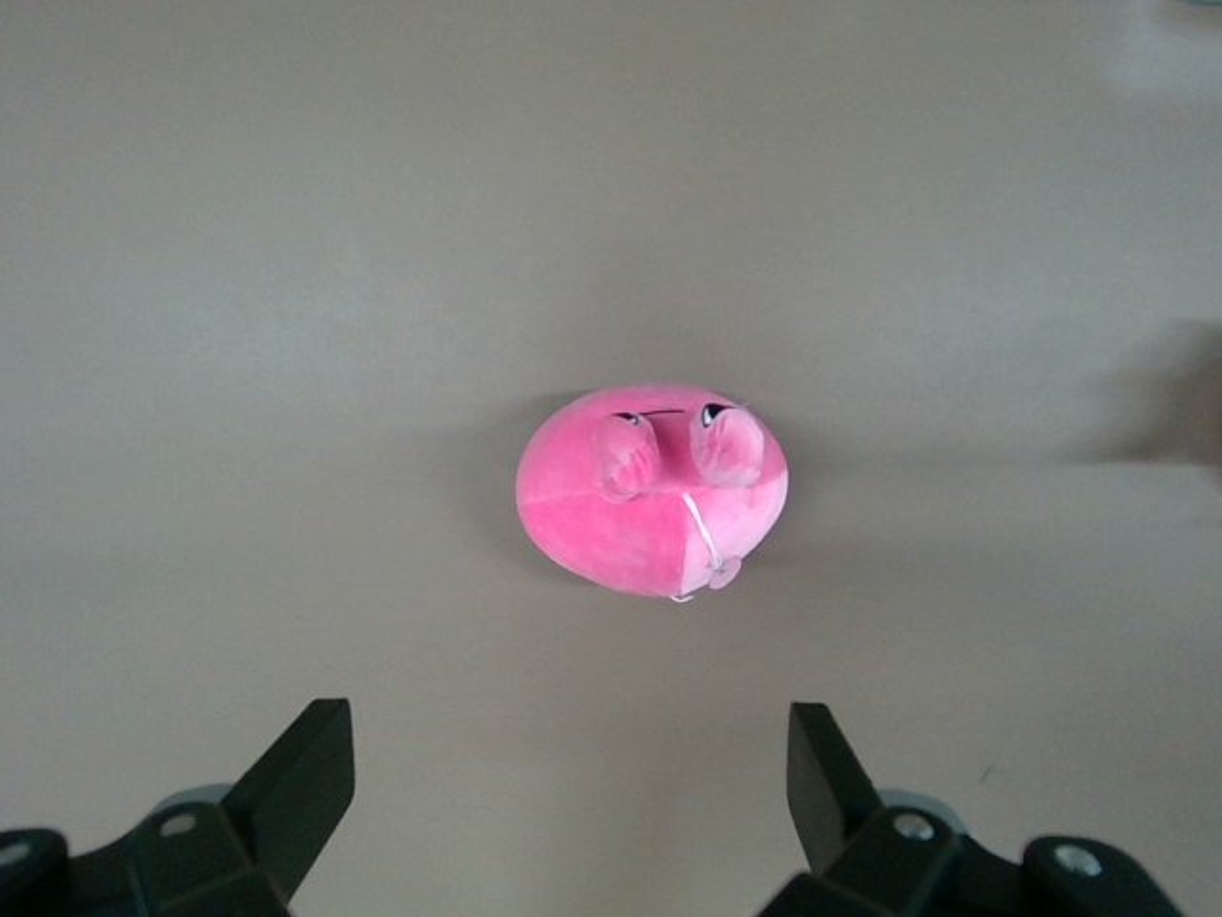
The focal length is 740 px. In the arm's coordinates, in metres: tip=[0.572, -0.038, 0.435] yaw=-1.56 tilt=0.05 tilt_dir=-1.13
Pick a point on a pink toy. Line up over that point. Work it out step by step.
Pink toy: at (652, 486)
Where the gripper would land: (579, 530)
Error right in the picture ~ 0.043 m
Error up in the picture ~ 0.033 m
Picture right, in the arm's axes = (cos(yaw), sin(yaw)) = (cos(-1.56), sin(-1.56)) = (0.011, -1.000)
Picture up, in the arm's axes = (-sin(yaw), cos(yaw)) = (1.000, 0.011)
Move = error right * picture right + error up * picture up = 0.043 * (0.011, -1.000) + 0.033 * (1.000, 0.011) = (0.033, -0.043) m
Goal = tip + move = (0.572, -0.038) + (0.033, -0.043) = (0.605, -0.081) m
Distance to move = sqrt(0.033**2 + (-0.043)**2) = 0.054 m
Lined up already (within 0.02 m)? 0.054 >= 0.02, so no
